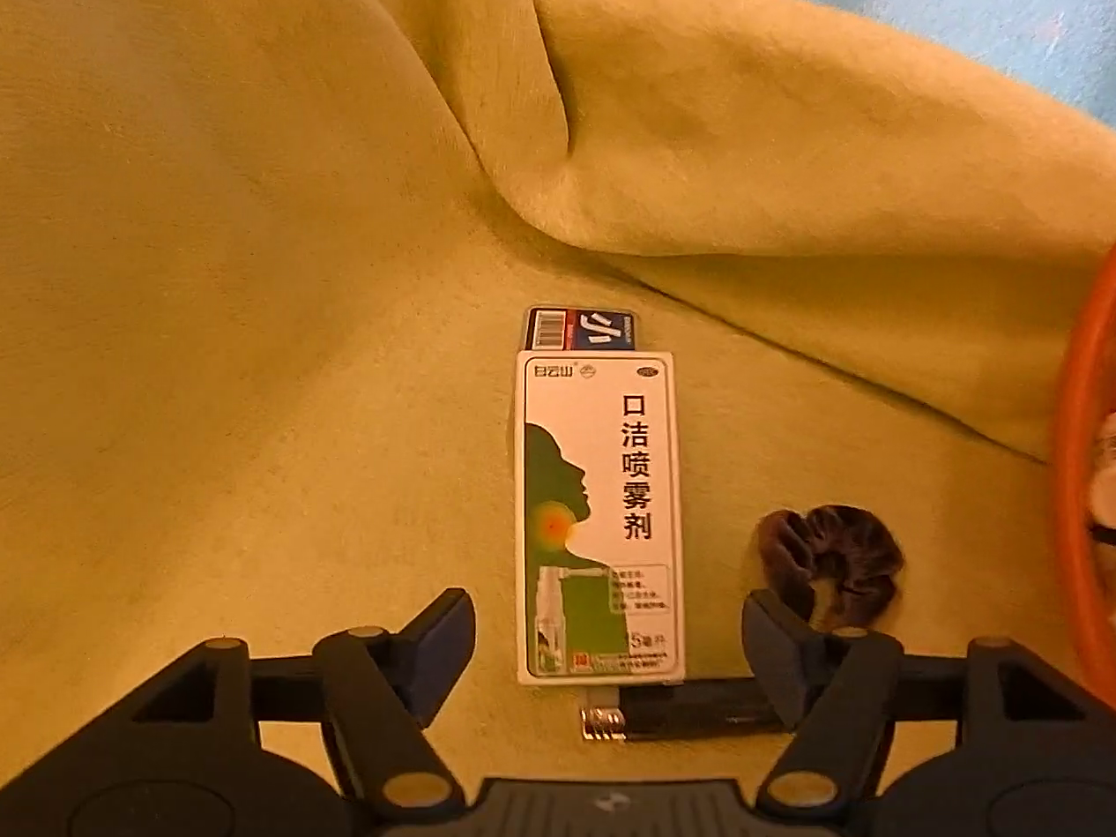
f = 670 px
Reading the image from its top edge downward, does the dark purple velvet scrunchie come before the black lighter?
Yes.
If the camera panned left, would the dark purple velvet scrunchie's distance from the centre of the view grow?
Yes.
On a mirror-reversed display of this view, which side of the dark purple velvet scrunchie would the small blue-and-white packet at pixel 582,328 show up on, left or right?
Right.
